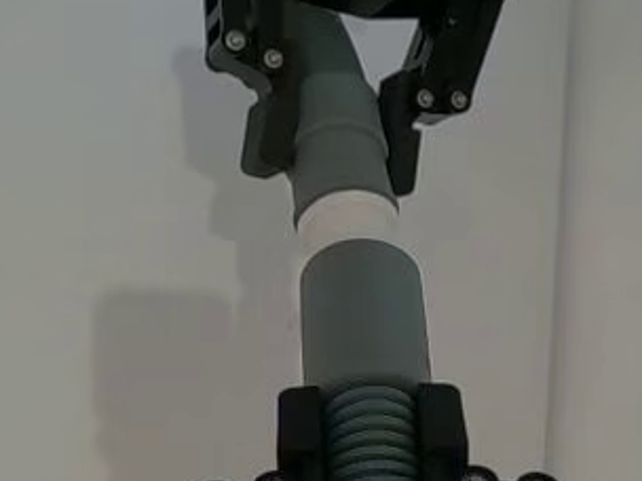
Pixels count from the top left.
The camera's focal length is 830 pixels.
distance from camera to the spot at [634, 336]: 49.2 cm
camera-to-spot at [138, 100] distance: 35.6 cm
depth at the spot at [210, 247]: 35.6 cm
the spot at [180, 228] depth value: 35.0 cm
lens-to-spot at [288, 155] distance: 21.5 cm
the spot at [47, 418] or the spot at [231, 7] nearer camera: the spot at [231, 7]
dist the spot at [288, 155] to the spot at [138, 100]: 16.1 cm
